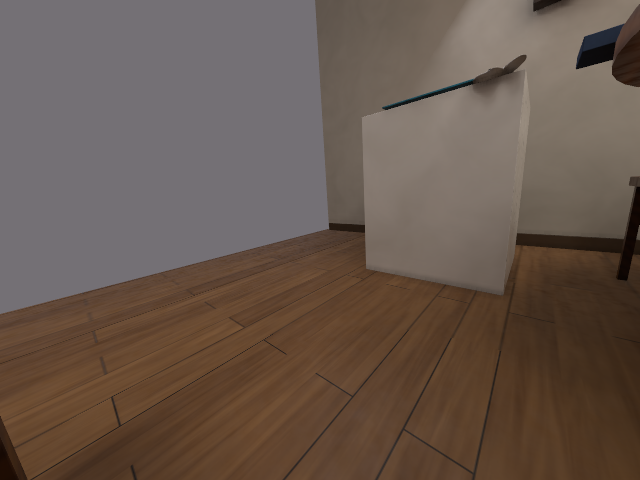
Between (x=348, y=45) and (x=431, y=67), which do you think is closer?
(x=431, y=67)

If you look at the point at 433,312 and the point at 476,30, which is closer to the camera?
the point at 433,312

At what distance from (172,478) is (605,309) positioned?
1449 millimetres

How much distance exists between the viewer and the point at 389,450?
469 millimetres

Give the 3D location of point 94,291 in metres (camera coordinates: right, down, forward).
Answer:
(-1.393, 0.318, 1.451)

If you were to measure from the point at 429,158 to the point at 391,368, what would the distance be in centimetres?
94.7

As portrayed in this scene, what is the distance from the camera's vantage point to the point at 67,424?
1.884 ft

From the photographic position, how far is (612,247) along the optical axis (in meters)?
1.489

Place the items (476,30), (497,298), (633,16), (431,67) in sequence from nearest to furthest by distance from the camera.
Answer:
(633,16), (497,298), (476,30), (431,67)

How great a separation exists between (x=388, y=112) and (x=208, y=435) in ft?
4.705

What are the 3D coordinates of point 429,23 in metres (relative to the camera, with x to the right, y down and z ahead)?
(0.890, -1.760, 1.908)

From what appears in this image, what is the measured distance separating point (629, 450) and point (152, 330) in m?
1.376

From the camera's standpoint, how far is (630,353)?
2.205 ft

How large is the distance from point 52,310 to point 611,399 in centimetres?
217.4

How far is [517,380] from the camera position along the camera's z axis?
1.999 ft

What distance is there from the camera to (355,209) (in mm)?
2741

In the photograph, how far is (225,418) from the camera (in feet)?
1.841

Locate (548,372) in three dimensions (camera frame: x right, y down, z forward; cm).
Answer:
(61.0, 35.4, 62.7)

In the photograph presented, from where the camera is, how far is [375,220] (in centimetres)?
139.6

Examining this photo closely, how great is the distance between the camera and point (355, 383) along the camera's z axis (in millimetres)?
635

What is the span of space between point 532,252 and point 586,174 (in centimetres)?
58.0

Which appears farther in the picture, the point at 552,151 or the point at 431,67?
the point at 431,67

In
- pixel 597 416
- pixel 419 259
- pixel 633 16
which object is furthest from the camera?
pixel 419 259
